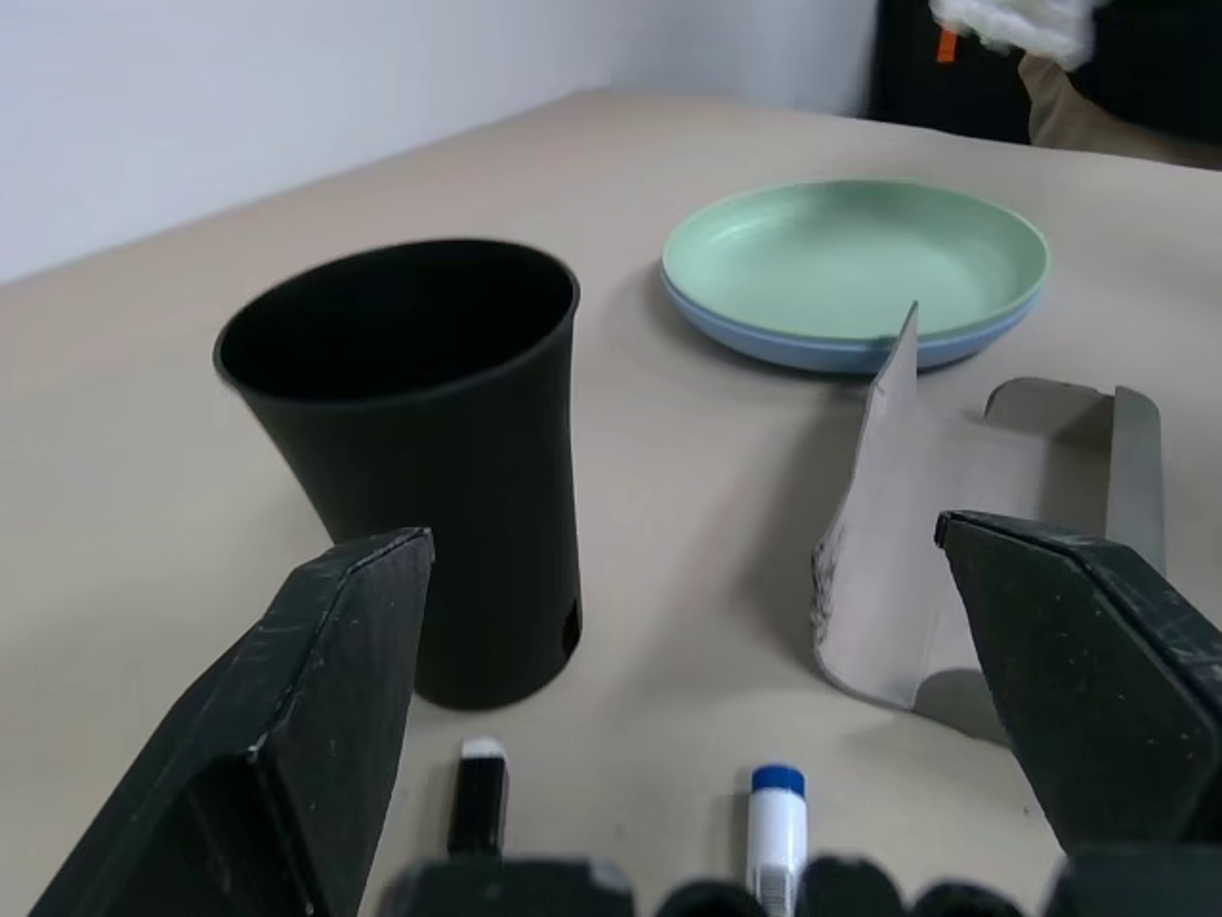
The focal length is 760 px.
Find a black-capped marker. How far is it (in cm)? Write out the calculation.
Pixel: (478, 793)
Endpoints: (455, 795), (507, 800)
Apparent size = sqrt((507 - 455)^2 + (800 - 795)^2) = 52 px
Actual size: about 1.2 cm
Distance = focal length * actual size / apparent size = 760 * 1.2 / 52 = 17.5 cm
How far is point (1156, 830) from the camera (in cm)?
6.4
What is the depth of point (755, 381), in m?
0.332
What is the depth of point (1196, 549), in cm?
23.1
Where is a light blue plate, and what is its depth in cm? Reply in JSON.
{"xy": [764, 341], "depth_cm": 32.7}
